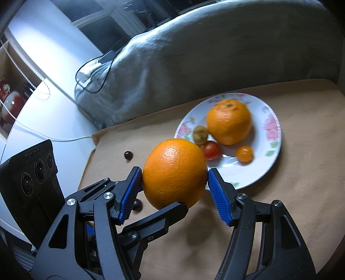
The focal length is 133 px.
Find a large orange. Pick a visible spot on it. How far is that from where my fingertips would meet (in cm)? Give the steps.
Where the fingertips would meet: pixel (174, 172), depth ≈ 12.9 cm
Large orange: pixel (174, 172), depth ≈ 10.1 cm
Forward = object depth − fingertip depth = 10.1 − 12.9 = -2.8 cm
Right of the fingertips ≈ 0.0 cm
Down from the fingertips ≈ -0.8 cm
Straight-line distance = √(forward² + right² + down²) = √((-2.8)² + 0.0² + (-0.8)²) = 2.9 cm
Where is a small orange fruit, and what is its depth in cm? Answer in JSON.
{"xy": [244, 153], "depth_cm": 16.7}
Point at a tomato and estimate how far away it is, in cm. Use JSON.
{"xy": [210, 150], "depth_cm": 19.4}
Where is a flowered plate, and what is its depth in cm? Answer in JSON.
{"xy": [274, 129], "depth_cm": 14.9}
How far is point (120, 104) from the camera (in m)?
0.341
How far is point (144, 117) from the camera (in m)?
0.374
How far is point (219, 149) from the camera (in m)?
0.196
